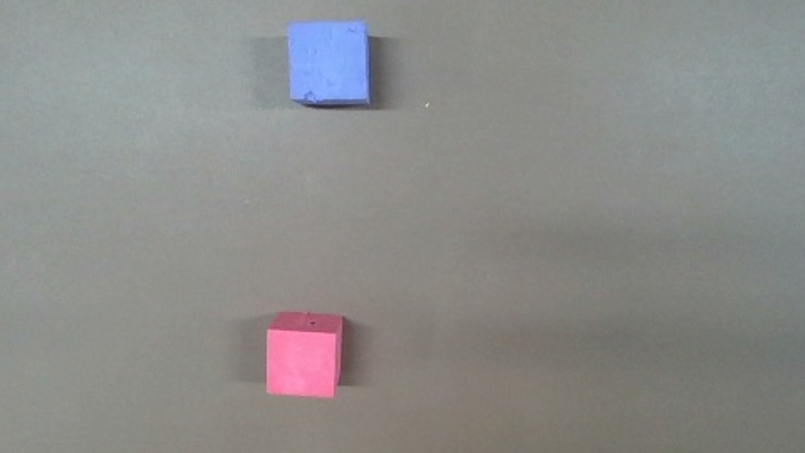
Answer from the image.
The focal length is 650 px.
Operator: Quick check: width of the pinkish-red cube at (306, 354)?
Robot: roughly 0.067 m
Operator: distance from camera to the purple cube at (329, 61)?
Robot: roughly 0.513 m
